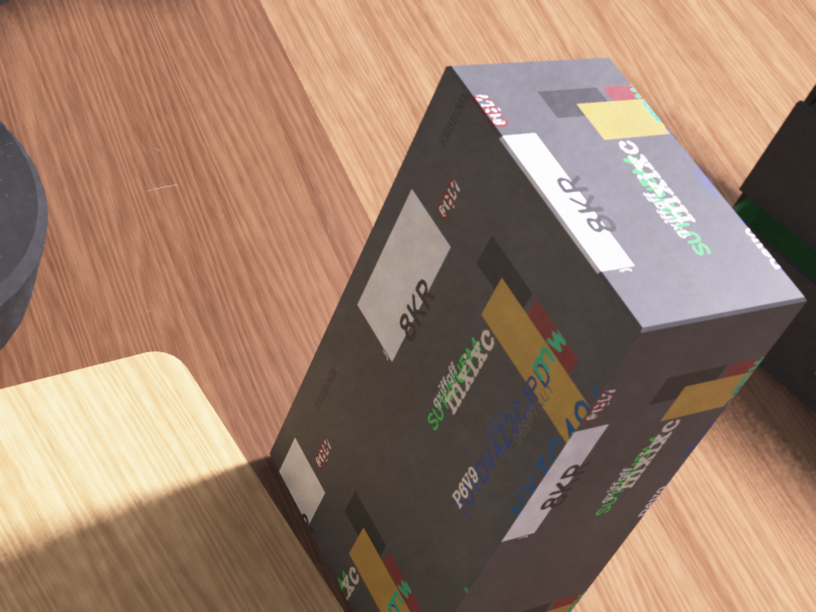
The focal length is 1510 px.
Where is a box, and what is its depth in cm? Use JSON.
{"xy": [523, 346], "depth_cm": 38.3}
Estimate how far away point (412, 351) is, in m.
0.426
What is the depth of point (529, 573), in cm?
43.1
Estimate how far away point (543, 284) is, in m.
0.374
